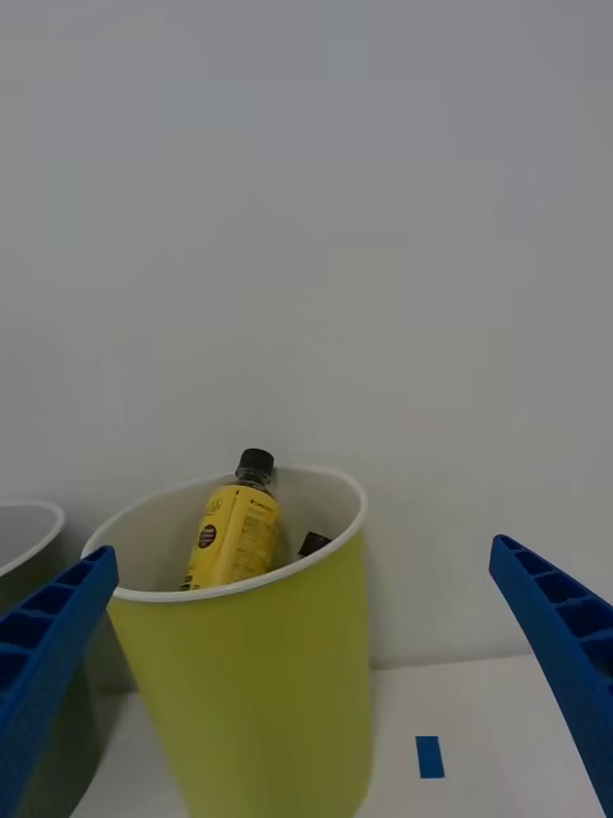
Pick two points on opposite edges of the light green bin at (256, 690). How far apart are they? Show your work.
Real span: about 17.0 cm
Edges: (120, 646), (366, 640)
Apparent span = sqrt((366 - 120)^2 + (646 - 640)^2) = 246 px
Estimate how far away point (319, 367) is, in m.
0.437
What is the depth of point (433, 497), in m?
0.466
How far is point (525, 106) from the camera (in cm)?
37.4
